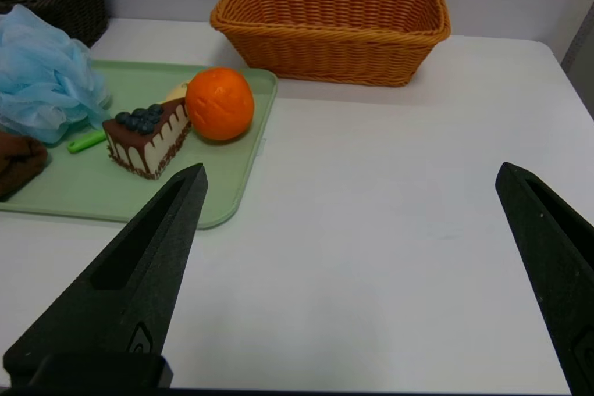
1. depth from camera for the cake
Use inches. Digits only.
14.5
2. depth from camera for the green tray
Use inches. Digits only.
15.1
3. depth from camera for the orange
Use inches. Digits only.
15.0
